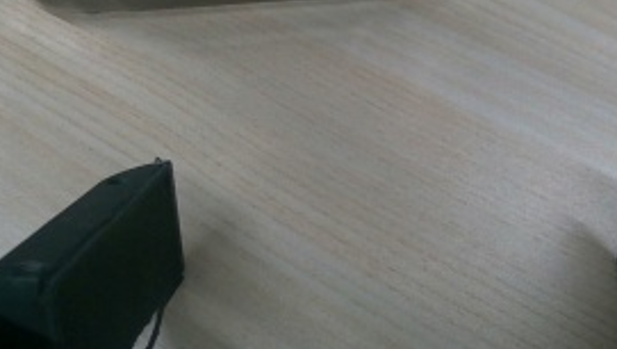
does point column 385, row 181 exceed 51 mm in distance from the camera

Yes

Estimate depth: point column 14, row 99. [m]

0.125 m

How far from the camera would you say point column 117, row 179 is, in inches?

3.1 in

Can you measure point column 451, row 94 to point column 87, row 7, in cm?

9.7 cm

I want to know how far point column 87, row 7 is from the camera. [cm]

13.3 cm

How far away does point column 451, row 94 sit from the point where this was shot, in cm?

11.7 cm

